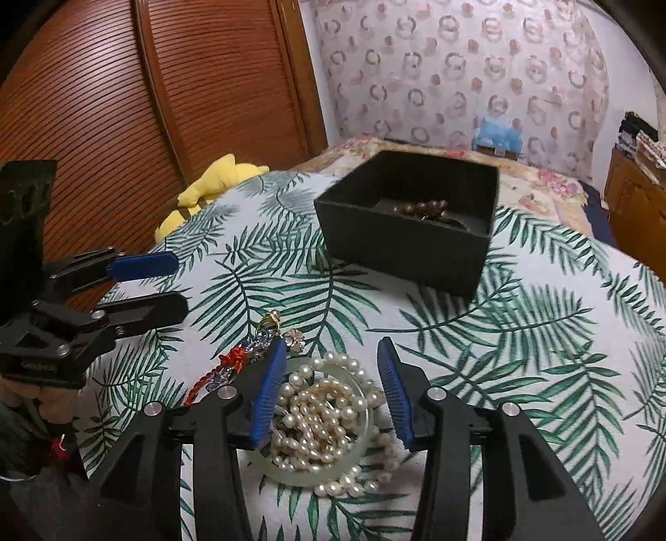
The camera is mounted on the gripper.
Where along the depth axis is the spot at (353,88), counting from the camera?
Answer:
Approx. 67.1 inches
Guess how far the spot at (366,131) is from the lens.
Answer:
Approx. 77.1 inches
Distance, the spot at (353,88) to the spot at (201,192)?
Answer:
Approx. 71.9 inches
